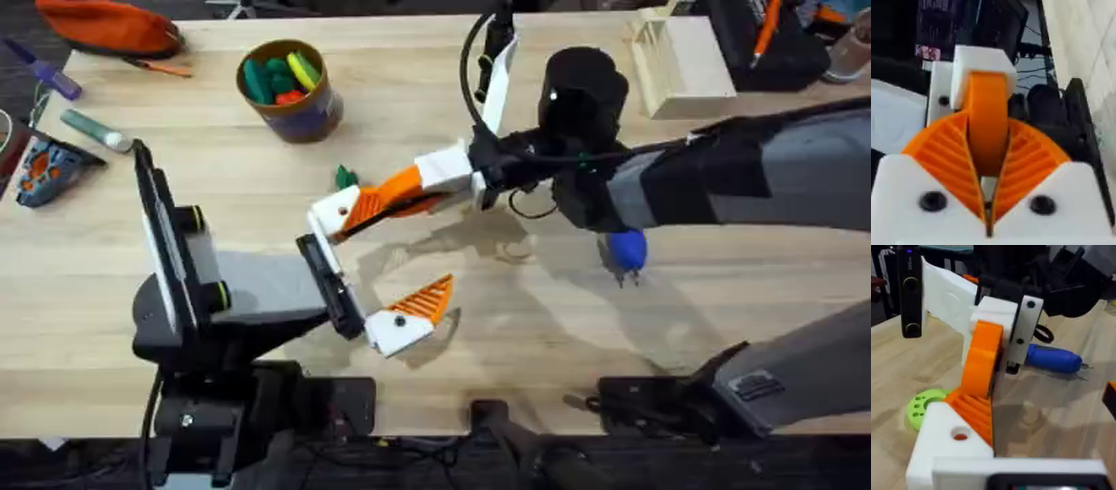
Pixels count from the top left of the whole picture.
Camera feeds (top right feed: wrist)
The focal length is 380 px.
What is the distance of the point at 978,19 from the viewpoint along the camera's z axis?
3.613 feet

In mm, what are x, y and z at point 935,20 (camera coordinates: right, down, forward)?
(-177, -310, 1132)

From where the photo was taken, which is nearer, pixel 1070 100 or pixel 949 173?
pixel 949 173

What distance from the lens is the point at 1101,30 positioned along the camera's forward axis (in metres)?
0.46

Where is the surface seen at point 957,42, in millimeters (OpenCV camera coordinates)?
(-115, -253, 1184)

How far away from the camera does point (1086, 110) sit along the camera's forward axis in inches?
18.29

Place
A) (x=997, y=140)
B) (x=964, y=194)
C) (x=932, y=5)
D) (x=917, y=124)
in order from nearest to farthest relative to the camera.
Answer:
1. (x=964, y=194)
2. (x=997, y=140)
3. (x=917, y=124)
4. (x=932, y=5)

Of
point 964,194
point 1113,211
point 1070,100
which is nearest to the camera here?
point 964,194

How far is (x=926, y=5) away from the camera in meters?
1.10

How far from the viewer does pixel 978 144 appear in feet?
0.60

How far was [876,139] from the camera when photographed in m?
0.32

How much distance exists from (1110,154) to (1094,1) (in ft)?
0.66

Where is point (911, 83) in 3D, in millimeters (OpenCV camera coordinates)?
(-74, -35, 339)

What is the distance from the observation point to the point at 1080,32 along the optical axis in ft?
1.71

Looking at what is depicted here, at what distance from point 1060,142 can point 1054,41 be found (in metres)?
0.24

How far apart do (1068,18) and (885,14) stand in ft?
9.66

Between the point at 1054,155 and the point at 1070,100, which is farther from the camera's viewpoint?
the point at 1070,100

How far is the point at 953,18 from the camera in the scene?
112.4 centimetres

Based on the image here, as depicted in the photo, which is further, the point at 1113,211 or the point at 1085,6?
the point at 1085,6

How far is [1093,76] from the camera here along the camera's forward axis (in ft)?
1.54

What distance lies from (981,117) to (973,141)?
12mm

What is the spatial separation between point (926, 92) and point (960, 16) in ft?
2.73

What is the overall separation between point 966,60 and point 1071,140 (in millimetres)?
253
